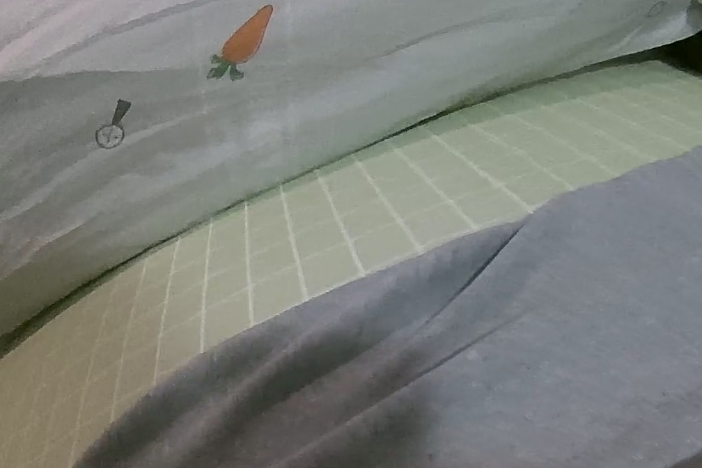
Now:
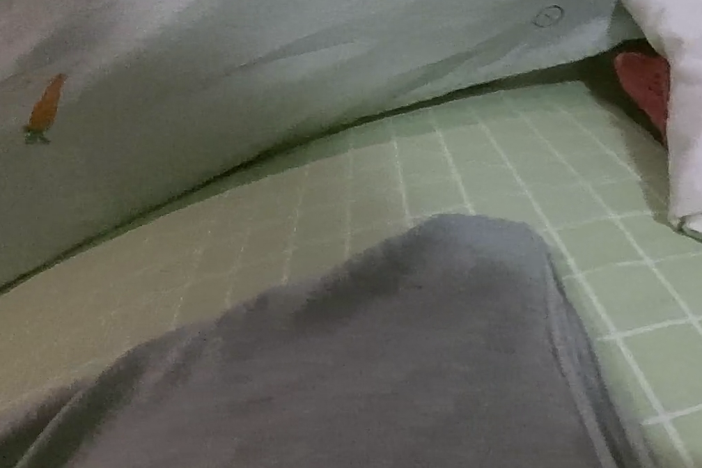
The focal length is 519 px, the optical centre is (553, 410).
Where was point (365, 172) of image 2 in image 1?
[580, 116]
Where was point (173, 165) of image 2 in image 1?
[379, 109]
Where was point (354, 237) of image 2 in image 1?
[636, 148]
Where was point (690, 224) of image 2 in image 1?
out of view
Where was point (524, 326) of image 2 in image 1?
out of view
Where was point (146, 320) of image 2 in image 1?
[475, 206]
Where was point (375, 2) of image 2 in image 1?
out of view
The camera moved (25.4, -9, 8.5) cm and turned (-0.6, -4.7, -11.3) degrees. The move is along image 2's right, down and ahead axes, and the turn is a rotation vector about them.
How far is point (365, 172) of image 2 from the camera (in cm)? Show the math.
In image 1: (580, 116)
Lens distortion: too large to triangulate
Depth ≈ 33.8 cm
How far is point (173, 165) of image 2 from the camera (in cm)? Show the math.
In image 1: (379, 109)
Lens distortion: too large to triangulate
Depth ≈ 31.4 cm
